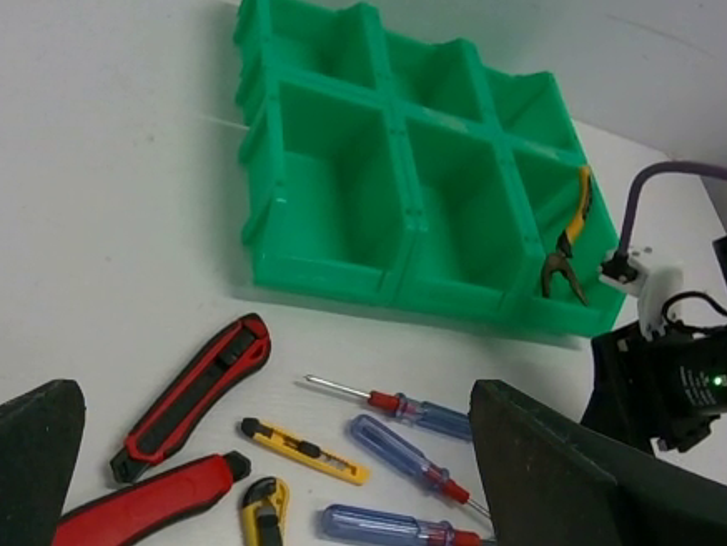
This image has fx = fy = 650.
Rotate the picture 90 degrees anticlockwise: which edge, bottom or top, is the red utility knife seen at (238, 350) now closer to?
bottom
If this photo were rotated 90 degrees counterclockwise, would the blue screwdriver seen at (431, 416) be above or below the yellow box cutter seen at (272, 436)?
above
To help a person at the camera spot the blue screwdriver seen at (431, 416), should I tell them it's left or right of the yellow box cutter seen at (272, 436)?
right
